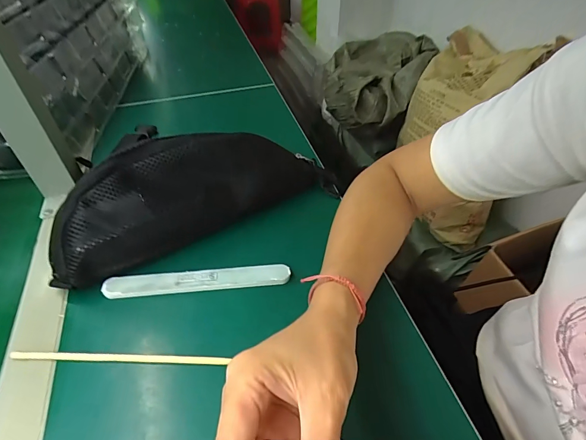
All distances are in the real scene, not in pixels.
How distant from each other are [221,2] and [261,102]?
0.529 metres

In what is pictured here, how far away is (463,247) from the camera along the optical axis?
3.469 ft

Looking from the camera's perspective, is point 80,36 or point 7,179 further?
point 80,36

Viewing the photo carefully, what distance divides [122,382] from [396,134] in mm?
1100

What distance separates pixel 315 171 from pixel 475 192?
0.181 meters

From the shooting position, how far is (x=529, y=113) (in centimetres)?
24.5

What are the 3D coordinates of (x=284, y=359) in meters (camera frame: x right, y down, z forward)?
(-0.004, 0.077, 0.194)

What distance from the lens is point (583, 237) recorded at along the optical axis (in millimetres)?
236

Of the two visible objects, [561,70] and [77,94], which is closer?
[561,70]

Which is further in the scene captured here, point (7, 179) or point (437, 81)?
point (437, 81)

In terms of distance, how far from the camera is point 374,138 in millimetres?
1229

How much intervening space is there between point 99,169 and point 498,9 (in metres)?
1.190

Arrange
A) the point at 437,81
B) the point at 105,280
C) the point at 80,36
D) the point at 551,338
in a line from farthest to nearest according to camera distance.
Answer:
the point at 437,81
the point at 80,36
the point at 105,280
the point at 551,338

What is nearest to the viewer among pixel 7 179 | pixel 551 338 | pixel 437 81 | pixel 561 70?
pixel 561 70

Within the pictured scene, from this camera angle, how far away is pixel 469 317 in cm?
58.2

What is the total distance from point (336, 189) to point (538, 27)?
42.01 inches

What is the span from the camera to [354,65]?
122.0cm

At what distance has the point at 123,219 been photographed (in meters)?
0.324

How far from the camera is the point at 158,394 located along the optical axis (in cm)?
27.0

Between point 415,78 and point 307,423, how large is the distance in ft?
3.760

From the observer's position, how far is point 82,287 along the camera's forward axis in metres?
0.322

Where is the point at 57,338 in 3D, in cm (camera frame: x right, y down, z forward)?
(-20.2, 10.1, 29.8)

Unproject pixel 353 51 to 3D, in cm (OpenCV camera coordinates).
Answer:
(22.5, -62.8, 130.8)
